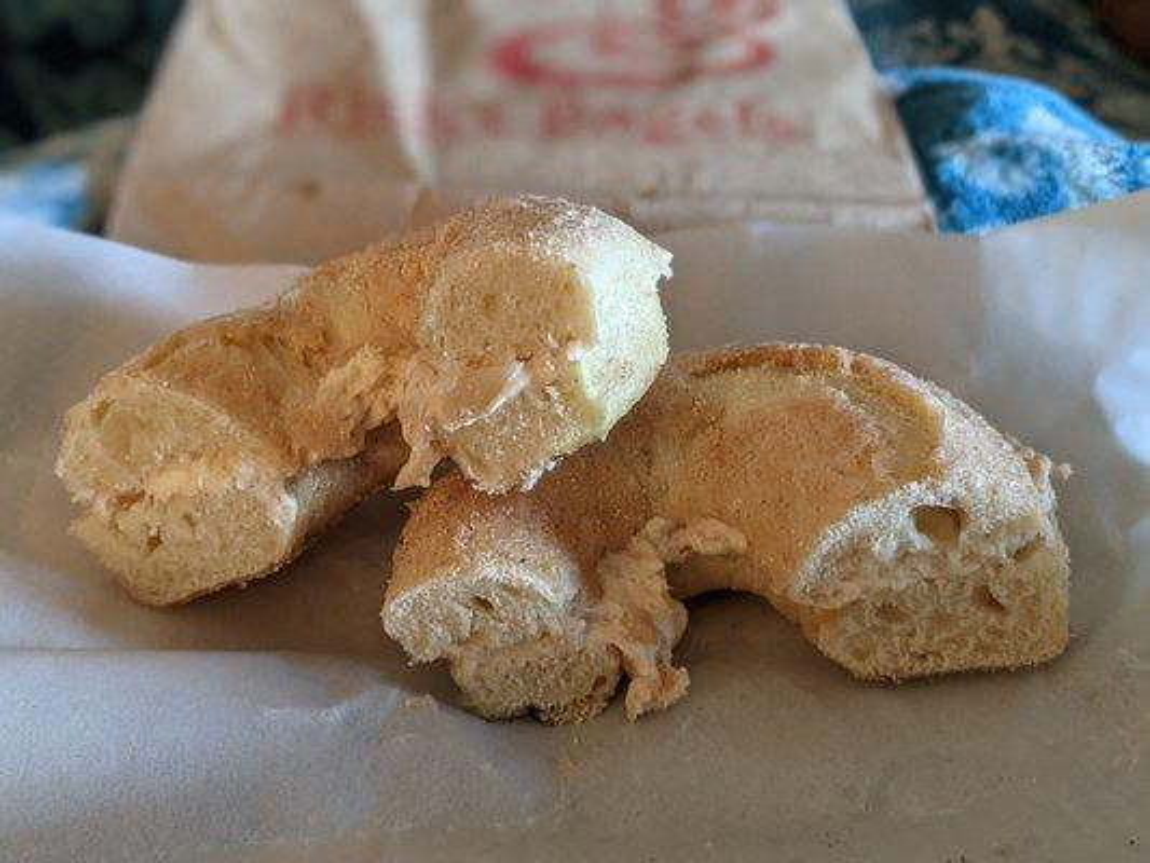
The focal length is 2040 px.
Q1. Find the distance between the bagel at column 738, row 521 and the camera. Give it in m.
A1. About 0.326 m.

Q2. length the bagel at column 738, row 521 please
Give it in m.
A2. About 0.105 m.

